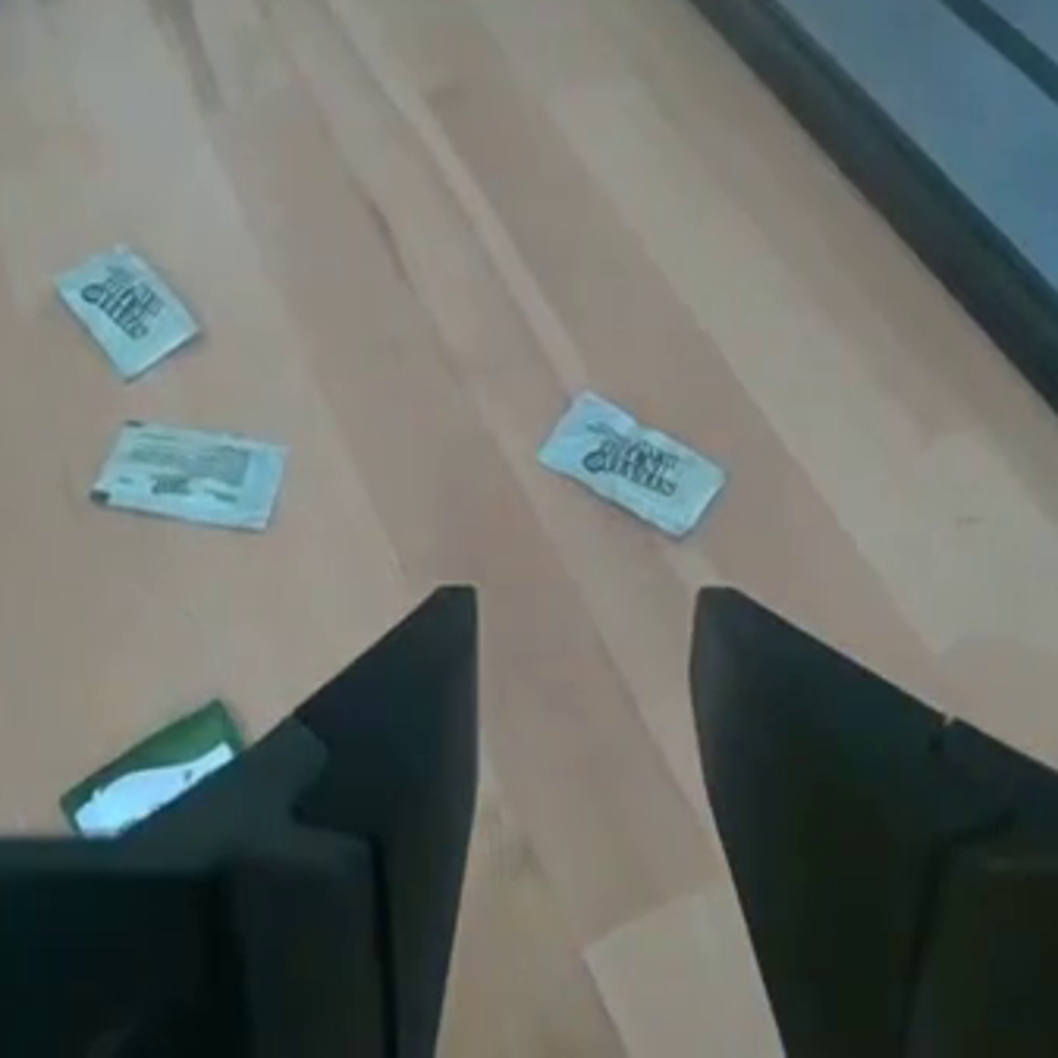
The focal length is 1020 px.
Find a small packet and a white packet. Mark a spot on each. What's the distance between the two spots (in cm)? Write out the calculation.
Small packet: pixel (623, 459), depth: about 35.7 cm
White packet: pixel (183, 475), depth: about 35.2 cm
Difference across the image: about 15.2 cm
Depth difference = 35.7 - 35.2 = 0.5 cm
Total distance = sqrt(difference across the image^2 + depth difference^2) = sqrt(15.2^2 + 0.5^2) = 15.2 cm
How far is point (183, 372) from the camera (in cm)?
37.7
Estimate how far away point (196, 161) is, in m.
0.434
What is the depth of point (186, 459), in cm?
35.5
